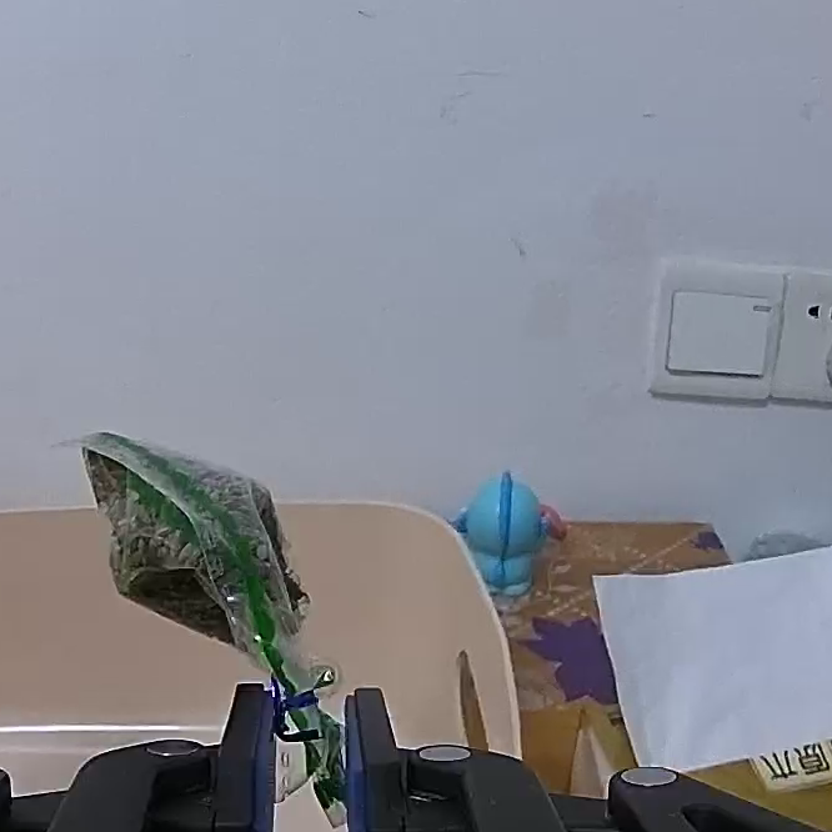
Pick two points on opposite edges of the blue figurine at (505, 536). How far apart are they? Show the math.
Physical size ≈ 4.9 cm
Edge pixels: (468, 507), (535, 559)
Size in the image = sqrt((535 - 468)^2 + (559 - 507)^2) = 85 px
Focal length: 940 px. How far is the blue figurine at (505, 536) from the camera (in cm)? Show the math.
Depth = focal length * physical size / size in the image = 940 * 4.9 / 85 = 54.2 cm
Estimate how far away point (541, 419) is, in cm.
58.3
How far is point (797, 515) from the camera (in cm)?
59.5
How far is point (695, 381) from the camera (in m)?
0.558
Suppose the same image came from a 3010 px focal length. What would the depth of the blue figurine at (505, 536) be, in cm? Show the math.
Depth = focal length * physical size / size in the image = 3010 * 4.9 / 85 = 173.5 cm
